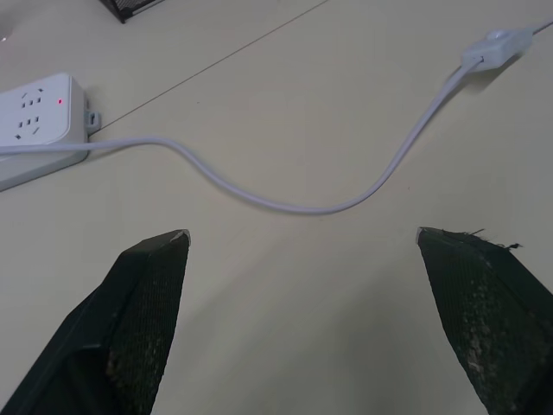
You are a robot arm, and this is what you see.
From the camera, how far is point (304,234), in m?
0.195
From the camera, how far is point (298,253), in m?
0.187
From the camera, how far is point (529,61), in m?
0.239
